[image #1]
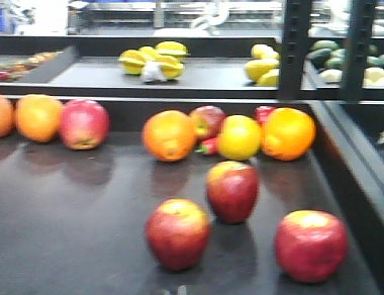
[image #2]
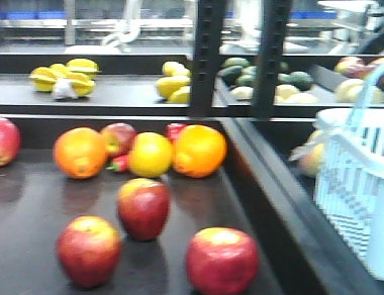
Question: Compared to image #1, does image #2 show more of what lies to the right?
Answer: yes

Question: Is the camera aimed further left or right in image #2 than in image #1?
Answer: right

